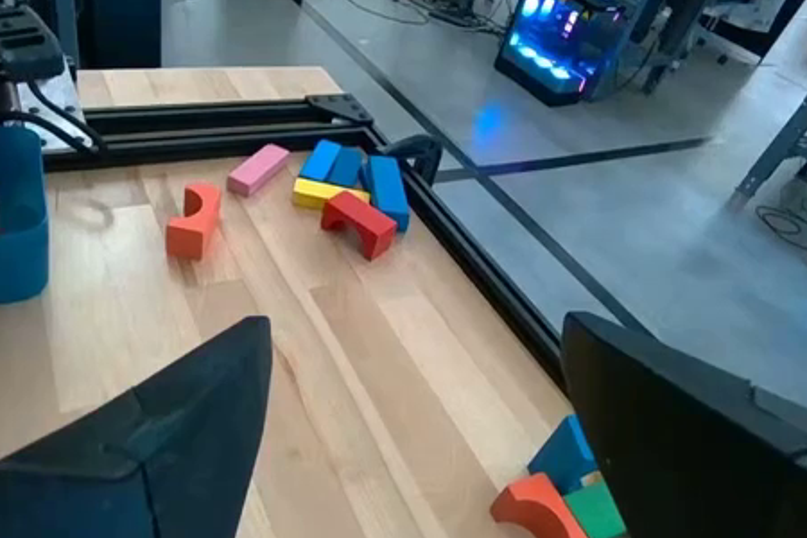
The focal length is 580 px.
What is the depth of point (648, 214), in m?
2.363
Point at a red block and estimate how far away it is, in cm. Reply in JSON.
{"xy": [350, 212], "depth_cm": 51.0}
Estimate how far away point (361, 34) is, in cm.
313.4
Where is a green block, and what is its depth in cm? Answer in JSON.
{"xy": [590, 501], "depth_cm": 34.2}
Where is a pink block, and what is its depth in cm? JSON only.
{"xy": [262, 165], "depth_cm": 55.7}
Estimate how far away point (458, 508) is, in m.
0.353
